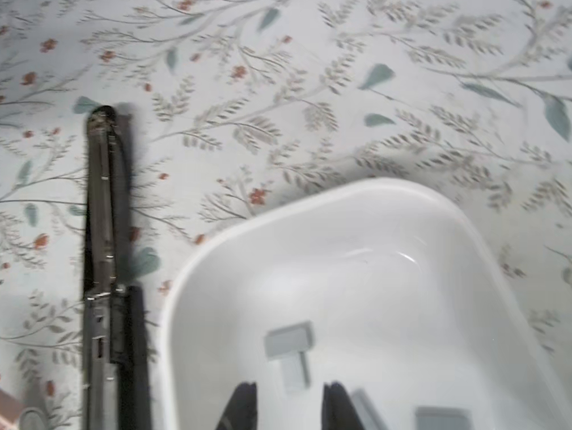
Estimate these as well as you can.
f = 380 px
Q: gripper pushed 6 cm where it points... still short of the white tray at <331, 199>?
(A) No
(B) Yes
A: (B) Yes
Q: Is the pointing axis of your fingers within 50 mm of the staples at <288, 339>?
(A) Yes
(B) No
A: (B) No
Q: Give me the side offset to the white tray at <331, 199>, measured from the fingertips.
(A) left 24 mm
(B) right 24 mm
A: (B) right 24 mm
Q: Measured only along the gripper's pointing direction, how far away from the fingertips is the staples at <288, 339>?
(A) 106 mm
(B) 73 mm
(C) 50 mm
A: (A) 106 mm
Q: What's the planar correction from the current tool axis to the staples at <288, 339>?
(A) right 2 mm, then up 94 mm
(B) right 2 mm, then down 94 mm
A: (B) right 2 mm, then down 94 mm
